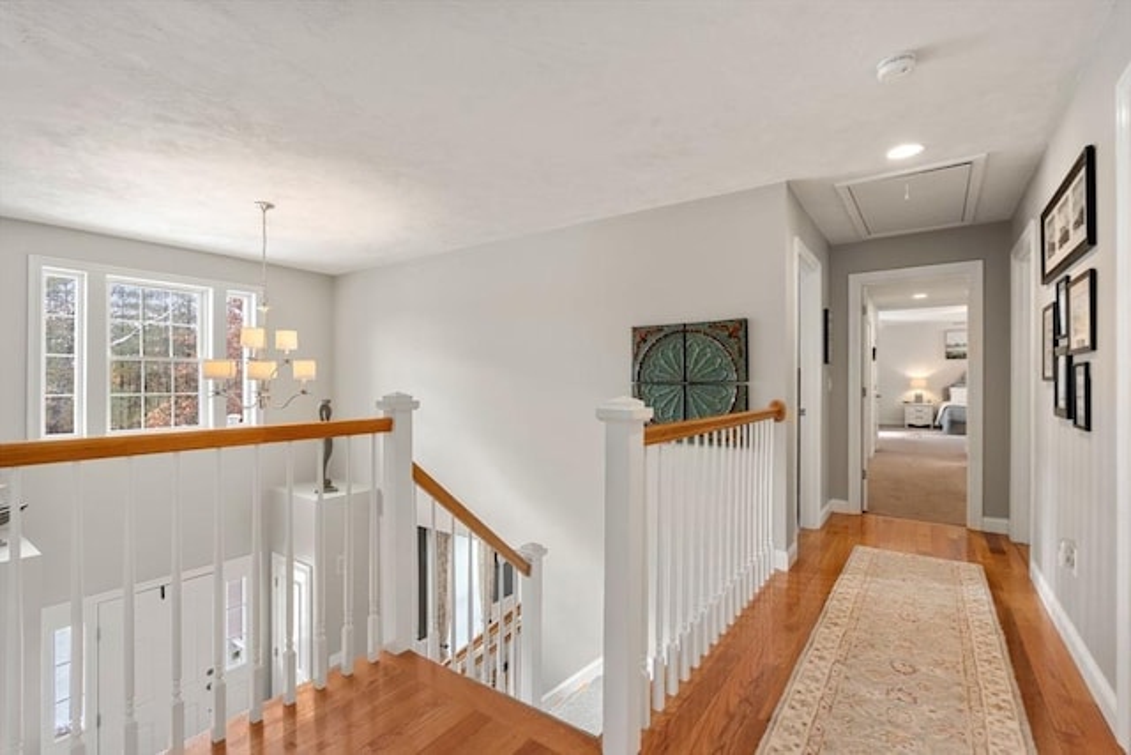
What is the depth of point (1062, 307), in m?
2.40
